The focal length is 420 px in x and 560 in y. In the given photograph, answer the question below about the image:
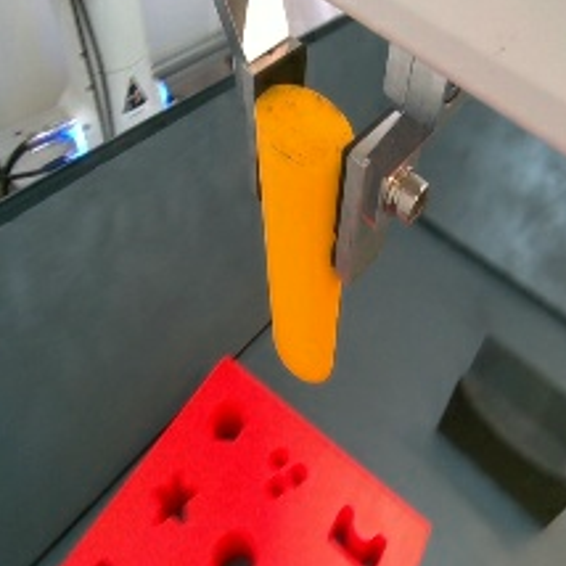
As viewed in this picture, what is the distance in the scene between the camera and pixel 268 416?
397 millimetres

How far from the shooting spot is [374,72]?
0.637 m

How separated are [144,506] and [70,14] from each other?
17.64 inches

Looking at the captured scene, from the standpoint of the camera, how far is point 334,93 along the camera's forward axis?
0.589 metres

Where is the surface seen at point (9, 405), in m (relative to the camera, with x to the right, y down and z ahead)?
(-0.239, 0.081, 0.358)

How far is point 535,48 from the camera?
0.200 feet

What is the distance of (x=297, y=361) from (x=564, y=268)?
507 millimetres

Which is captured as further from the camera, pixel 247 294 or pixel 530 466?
pixel 247 294

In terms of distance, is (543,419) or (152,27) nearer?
(543,419)

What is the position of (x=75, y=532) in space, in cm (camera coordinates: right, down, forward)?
(-19.4, 17.6, 38.1)

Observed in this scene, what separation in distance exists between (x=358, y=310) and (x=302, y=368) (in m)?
0.364

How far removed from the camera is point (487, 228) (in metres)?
0.583

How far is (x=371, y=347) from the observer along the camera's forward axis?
0.506m

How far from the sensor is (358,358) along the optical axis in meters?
0.497

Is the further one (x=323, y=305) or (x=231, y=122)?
(x=231, y=122)

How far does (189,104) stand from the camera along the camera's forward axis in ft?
1.565

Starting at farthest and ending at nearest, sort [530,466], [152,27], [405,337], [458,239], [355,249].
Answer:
[152,27], [458,239], [405,337], [530,466], [355,249]

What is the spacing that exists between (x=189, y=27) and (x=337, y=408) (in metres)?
0.803

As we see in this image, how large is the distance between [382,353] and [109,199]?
0.332m

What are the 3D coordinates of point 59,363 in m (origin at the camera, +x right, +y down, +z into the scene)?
(-0.208, 0.056, 0.383)

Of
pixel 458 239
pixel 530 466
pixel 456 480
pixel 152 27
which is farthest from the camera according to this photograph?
pixel 152 27

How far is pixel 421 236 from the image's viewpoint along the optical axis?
61.8cm
